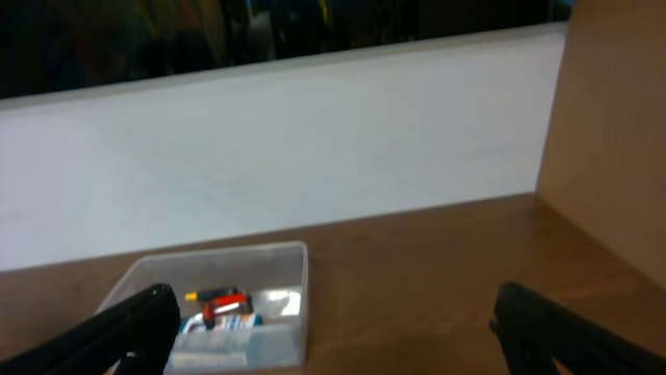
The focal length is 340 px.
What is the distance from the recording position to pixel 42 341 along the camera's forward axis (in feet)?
1.94

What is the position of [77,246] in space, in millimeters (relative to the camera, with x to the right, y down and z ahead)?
(-596, 142, 789)

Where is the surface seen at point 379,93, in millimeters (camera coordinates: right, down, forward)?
(102, -191, 696)

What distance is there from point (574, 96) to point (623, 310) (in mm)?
419

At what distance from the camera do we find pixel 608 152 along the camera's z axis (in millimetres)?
626

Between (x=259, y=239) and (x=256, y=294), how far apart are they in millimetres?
184

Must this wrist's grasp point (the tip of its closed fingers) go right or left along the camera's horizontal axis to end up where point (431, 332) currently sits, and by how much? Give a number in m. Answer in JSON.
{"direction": "right", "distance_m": 0.157}

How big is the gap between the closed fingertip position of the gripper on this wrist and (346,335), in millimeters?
481

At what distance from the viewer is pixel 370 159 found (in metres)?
0.76

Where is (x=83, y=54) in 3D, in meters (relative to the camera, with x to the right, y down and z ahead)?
(-0.461, -0.246, 0.626)

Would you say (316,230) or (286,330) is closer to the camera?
(286,330)

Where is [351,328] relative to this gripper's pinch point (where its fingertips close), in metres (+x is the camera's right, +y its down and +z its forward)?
(0.034, 0.194, 0.447)

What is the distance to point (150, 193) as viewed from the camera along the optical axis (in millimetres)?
745

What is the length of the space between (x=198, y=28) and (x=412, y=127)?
1.543 feet

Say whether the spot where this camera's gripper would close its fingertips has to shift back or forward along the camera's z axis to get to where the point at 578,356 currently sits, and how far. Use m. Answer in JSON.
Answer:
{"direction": "back", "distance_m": 0.030}

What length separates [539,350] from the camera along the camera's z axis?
78 mm

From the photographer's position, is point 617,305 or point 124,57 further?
point 124,57

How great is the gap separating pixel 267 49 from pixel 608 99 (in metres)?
0.64

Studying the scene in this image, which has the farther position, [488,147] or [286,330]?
[488,147]

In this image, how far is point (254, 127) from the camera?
702 millimetres

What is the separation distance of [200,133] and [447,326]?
23.01 inches

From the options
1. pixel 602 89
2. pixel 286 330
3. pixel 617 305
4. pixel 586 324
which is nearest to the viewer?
pixel 586 324

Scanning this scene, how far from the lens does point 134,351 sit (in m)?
0.08

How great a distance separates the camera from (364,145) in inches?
29.29

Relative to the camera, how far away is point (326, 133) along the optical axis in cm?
72.3

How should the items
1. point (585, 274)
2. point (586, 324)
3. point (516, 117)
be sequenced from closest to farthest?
point (586, 324), point (585, 274), point (516, 117)

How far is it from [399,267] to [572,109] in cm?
48.8
